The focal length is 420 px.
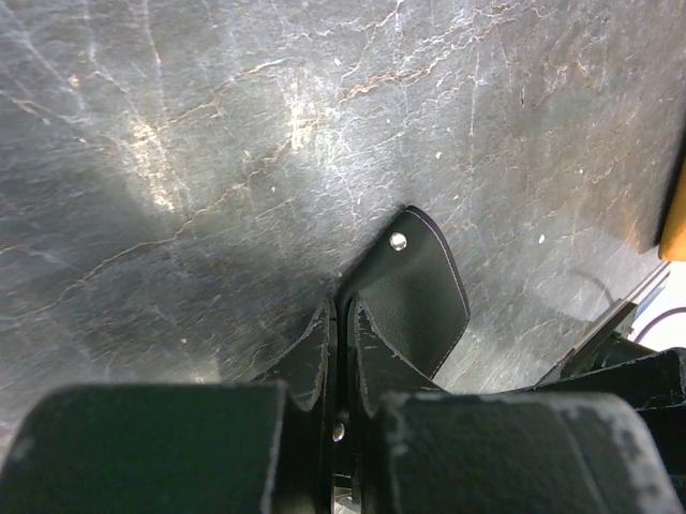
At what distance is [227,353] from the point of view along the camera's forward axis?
13.1 cm

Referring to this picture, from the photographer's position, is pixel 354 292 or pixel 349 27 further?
pixel 354 292

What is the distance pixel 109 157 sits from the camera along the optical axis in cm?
9.2

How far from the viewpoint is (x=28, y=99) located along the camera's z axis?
80mm

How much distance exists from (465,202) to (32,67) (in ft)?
0.537

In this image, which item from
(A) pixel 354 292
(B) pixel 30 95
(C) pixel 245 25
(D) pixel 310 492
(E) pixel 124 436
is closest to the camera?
(E) pixel 124 436

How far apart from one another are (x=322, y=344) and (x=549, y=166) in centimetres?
20.2

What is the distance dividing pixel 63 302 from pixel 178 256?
0.027 meters

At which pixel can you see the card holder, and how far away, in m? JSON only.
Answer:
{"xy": [421, 296], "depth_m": 0.175}

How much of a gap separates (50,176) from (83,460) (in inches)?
3.04

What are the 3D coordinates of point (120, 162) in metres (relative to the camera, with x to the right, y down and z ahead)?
(-0.051, -0.022, 0.094)

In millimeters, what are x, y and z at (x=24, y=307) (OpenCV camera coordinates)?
(-71, 11, 90)

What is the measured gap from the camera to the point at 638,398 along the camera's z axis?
0.501ft

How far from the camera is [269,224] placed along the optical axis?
0.414ft

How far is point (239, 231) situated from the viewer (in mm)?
120

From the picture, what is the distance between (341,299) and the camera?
153 mm

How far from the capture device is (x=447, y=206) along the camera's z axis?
0.186m

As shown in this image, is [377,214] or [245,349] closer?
[245,349]
